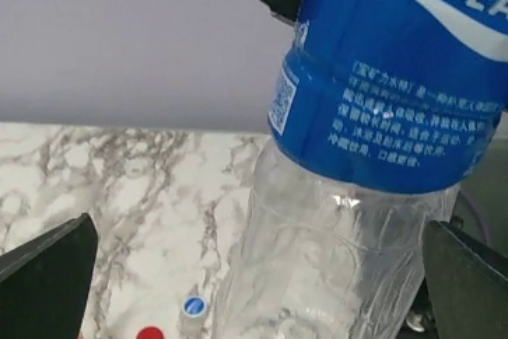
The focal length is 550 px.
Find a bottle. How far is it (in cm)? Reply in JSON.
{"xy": [420, 34], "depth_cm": 11.8}
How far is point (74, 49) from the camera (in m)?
0.872
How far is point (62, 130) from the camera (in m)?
0.912
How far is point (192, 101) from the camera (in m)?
0.935
